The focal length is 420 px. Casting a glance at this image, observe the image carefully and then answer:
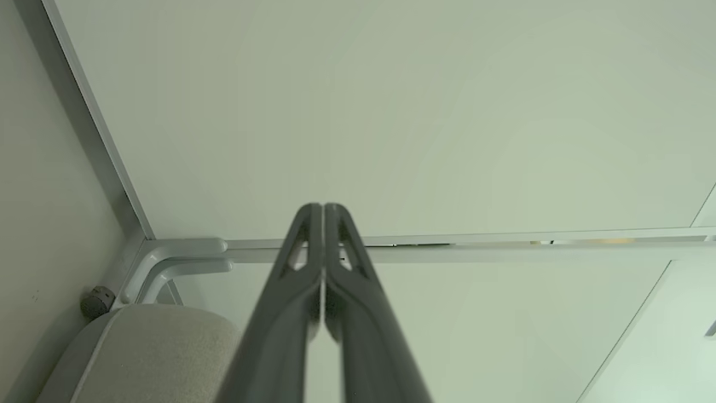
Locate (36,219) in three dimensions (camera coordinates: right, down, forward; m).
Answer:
(-0.523, 0.030, 0.621)

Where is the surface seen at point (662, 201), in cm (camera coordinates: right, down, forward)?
(59.0, 0.0, 86.5)

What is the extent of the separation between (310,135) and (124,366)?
48.2 cm

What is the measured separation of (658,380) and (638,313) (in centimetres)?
38.8

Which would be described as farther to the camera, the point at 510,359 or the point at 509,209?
the point at 510,359

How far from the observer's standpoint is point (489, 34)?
64.7 centimetres

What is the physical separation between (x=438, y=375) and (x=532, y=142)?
78.5cm

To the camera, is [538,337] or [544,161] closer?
[544,161]

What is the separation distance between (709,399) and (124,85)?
186.6 centimetres

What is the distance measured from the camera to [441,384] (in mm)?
1290

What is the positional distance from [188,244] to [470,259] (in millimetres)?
623

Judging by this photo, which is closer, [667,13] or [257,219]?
[667,13]

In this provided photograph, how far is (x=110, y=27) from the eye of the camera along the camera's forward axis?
0.60 metres

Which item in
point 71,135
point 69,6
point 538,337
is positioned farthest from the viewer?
point 538,337

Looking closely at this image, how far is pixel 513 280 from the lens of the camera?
1.00 m

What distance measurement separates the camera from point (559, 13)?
24.79 inches

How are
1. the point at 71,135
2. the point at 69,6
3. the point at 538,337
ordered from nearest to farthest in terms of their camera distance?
the point at 69,6 → the point at 71,135 → the point at 538,337

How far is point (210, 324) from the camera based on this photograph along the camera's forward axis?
0.70 m

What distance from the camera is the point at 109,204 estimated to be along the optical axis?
0.84 m

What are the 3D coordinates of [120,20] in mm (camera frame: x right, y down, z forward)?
(-361, -279, 593)

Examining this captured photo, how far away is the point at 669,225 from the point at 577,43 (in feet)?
1.59

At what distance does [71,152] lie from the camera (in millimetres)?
716

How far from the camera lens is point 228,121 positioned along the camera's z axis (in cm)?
71.3
